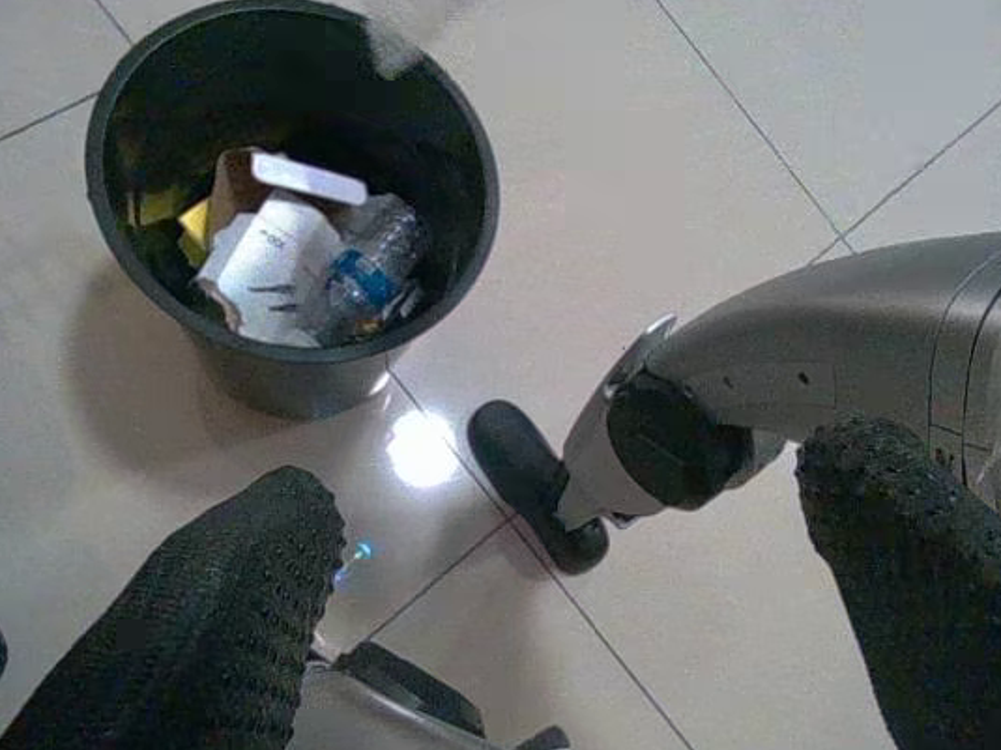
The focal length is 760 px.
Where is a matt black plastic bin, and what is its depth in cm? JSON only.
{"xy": [270, 73], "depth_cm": 54.2}
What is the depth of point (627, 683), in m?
0.714
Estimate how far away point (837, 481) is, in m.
0.092
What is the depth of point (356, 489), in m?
0.686
